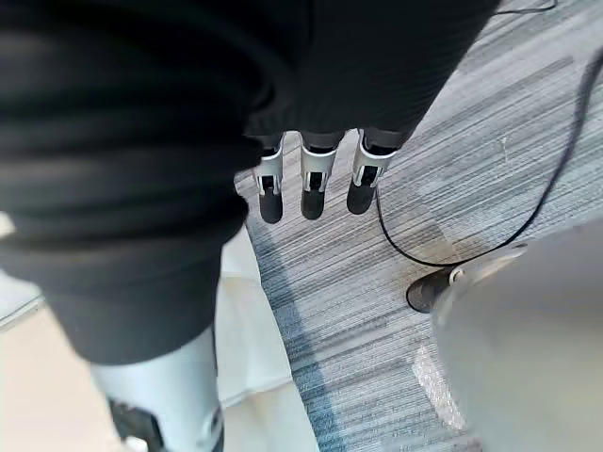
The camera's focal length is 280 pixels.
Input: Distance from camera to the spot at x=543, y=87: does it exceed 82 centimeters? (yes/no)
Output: No
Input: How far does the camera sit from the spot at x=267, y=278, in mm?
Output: About 653 millimeters
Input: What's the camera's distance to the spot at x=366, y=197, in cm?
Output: About 17.4 centimeters
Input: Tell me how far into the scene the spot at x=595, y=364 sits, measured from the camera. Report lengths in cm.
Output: About 12.5 centimeters
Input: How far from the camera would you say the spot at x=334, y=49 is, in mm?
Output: About 61 millimeters
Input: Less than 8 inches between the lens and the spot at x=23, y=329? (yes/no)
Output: No
